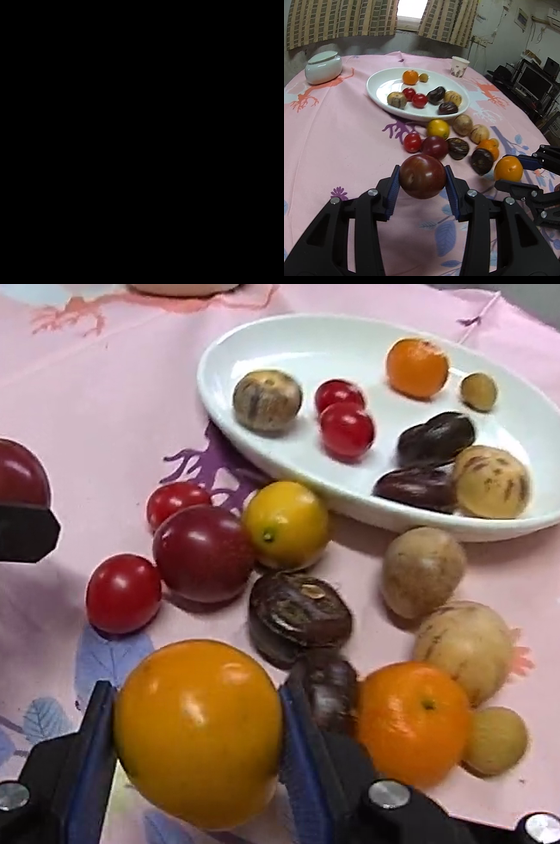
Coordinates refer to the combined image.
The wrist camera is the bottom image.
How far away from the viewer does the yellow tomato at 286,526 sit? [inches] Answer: Its depth is about 8.4 in.
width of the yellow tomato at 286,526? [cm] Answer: Around 3.5 cm across.
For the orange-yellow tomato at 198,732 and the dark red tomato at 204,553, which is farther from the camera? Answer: The dark red tomato is further.
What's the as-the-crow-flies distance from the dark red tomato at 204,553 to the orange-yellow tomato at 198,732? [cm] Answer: ~11.1 cm
